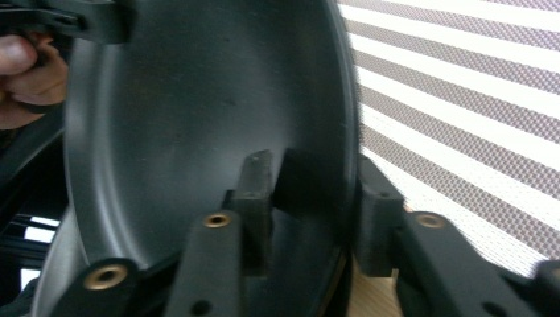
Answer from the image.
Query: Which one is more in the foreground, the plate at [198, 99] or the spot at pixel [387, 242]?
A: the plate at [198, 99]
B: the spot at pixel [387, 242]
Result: B
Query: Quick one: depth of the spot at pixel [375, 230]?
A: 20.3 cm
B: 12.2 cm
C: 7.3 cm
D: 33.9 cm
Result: C
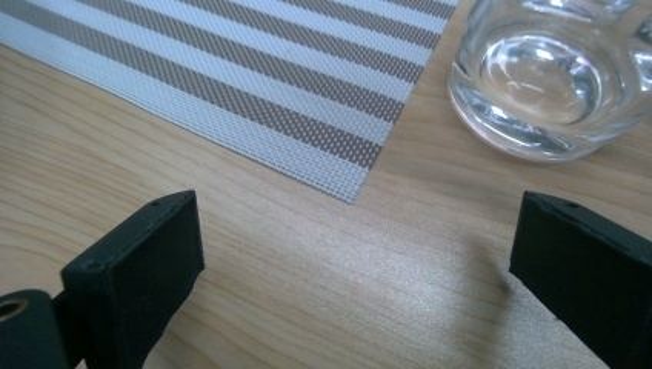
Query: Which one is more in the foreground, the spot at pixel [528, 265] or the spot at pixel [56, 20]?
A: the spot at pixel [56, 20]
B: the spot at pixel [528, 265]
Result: B
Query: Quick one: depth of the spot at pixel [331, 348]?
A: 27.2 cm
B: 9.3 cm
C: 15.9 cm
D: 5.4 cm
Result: B
